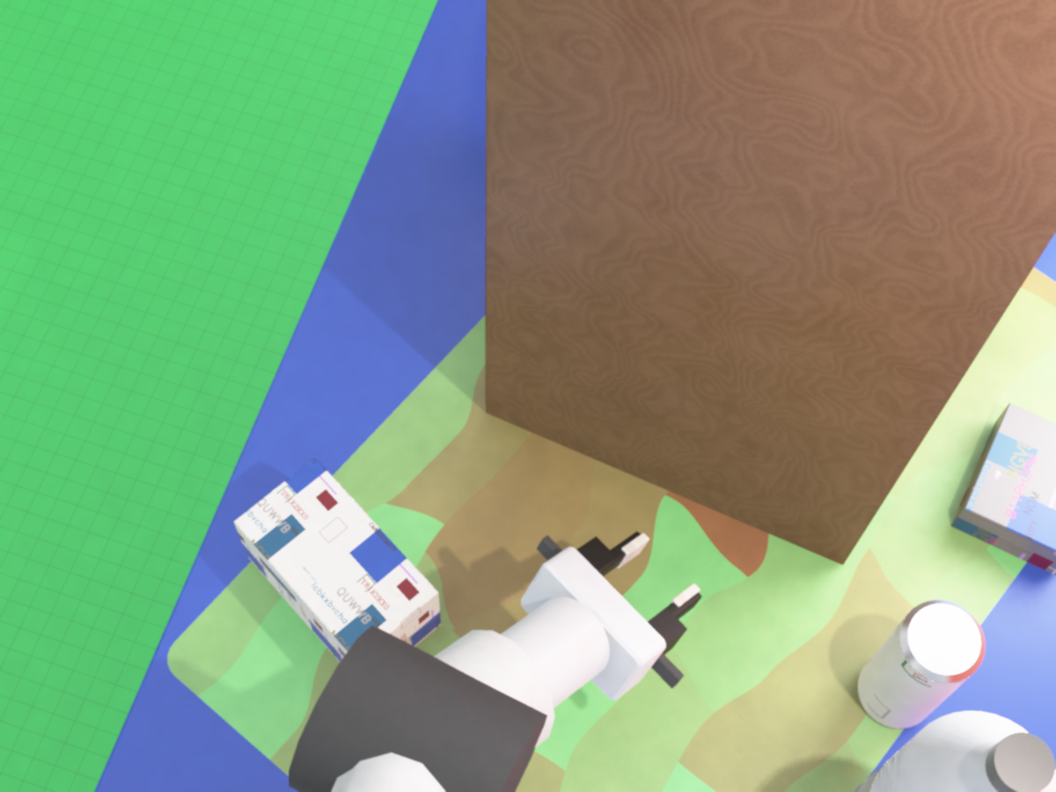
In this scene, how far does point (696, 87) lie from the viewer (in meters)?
0.757

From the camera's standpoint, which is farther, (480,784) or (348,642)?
(348,642)

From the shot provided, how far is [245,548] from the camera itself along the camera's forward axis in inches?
44.91

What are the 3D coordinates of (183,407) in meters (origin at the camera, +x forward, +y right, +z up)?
(2.075, -0.436, -0.014)

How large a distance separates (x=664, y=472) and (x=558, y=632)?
24.3 cm

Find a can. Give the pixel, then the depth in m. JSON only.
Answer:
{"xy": [921, 663], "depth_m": 1.004}

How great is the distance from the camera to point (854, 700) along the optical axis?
3.708 feet

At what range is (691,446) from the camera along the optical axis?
1.106 metres

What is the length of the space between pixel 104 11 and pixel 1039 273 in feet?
4.970

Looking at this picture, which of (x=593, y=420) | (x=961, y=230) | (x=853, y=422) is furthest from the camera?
(x=593, y=420)

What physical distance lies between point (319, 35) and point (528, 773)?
145.9 centimetres

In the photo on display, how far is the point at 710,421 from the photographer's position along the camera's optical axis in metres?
1.060

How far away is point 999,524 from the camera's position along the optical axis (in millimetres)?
1146

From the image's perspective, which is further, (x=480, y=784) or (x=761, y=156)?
(x=480, y=784)

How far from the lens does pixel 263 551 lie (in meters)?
1.084

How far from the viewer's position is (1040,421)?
117.8cm

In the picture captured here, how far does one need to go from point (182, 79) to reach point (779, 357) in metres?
1.528

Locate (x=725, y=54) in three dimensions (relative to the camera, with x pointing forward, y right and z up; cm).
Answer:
(72.7, 8.8, 15.2)
